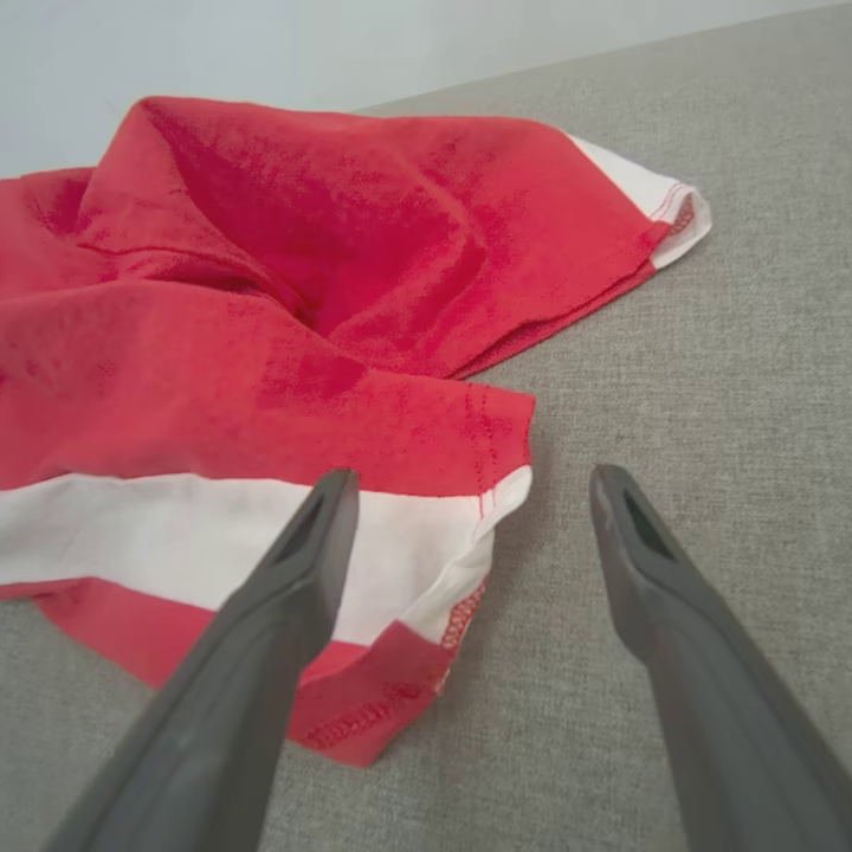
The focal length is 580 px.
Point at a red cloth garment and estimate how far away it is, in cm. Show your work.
Pixel: (180, 327)
Edge pixels: (92, 647), (354, 116)
Apparent span = √((354 - 92)² + (647 - 116)²) = 592 px
True span ≈ 19.1 cm
Distance = focal length × true span / apparent span = 580 × 19.1 / 592 = 18.7 cm
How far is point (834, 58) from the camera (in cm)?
24.7
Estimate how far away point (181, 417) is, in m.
0.167
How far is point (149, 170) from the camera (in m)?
0.186
